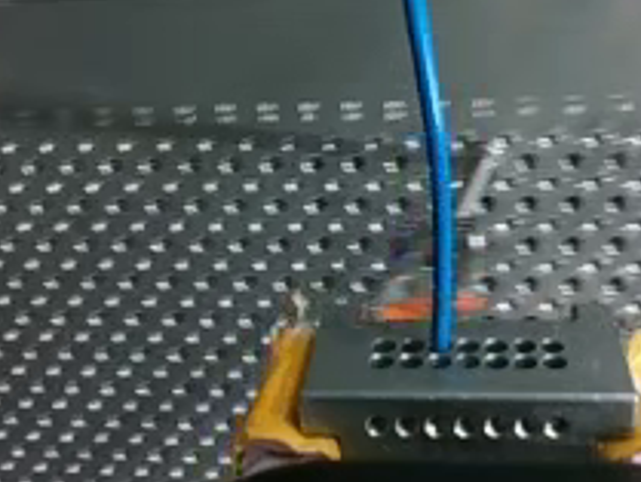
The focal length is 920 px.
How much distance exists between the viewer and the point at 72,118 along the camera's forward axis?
459 mm

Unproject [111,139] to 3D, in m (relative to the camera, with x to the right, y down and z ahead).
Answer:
(-0.097, -0.048, 0.457)

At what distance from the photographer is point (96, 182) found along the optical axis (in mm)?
469

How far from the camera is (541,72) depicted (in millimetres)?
388

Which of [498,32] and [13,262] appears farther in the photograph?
[13,262]

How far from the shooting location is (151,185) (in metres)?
0.460

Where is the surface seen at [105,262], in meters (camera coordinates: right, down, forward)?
(-0.106, 0.011, 0.484)

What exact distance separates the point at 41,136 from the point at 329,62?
149 millimetres

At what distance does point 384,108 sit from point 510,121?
0.186ft

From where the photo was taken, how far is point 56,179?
1.551ft

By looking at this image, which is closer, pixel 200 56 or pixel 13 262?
pixel 200 56

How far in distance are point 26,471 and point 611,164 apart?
0.362 m

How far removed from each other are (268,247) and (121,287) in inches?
3.24

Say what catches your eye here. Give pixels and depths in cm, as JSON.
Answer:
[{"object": "connector", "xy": [470, 369], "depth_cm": 11.4}]

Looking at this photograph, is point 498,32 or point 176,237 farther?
point 176,237

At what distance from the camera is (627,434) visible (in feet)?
0.349

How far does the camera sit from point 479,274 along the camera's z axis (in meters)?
0.428

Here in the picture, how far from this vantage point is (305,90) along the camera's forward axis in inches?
16.60
